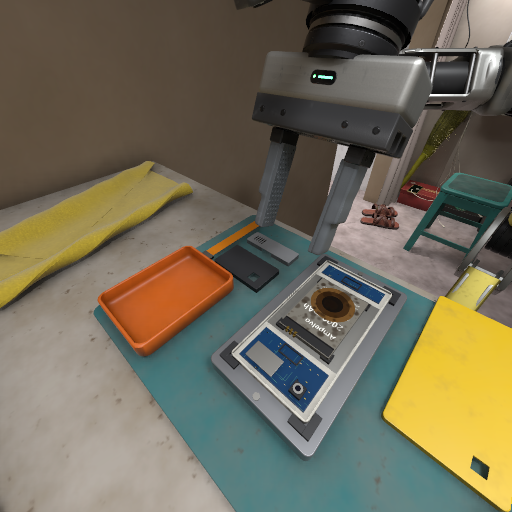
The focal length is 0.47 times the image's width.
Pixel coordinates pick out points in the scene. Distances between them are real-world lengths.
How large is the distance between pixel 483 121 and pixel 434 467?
2.257 meters

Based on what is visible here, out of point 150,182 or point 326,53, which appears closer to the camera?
point 326,53

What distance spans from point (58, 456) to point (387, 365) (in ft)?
0.742

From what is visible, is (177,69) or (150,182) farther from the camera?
(177,69)

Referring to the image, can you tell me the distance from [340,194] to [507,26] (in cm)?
216.7

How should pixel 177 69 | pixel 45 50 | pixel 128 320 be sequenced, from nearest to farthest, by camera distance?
1. pixel 128 320
2. pixel 45 50
3. pixel 177 69

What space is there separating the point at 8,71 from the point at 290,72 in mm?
385

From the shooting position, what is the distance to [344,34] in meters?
0.147

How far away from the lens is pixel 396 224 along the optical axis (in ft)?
5.809

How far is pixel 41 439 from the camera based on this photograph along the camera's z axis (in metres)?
0.161

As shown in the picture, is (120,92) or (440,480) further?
(120,92)

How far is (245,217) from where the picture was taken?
0.351 m

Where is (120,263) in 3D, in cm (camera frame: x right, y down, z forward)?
(-15.2, 0.8, 28.3)

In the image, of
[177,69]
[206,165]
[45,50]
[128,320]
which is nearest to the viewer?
[128,320]

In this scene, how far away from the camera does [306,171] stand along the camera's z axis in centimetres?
98.0

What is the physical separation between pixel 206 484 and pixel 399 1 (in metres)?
0.290

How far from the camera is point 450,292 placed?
63.7 centimetres

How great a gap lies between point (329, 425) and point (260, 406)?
1.67 inches

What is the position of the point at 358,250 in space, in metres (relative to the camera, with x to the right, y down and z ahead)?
(0.649, -0.035, 1.599)

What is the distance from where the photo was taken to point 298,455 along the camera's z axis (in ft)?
0.485

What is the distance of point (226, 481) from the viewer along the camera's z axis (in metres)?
0.142

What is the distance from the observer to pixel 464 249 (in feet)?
4.488

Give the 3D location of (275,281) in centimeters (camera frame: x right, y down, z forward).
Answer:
(2.0, 2.6, 25.5)
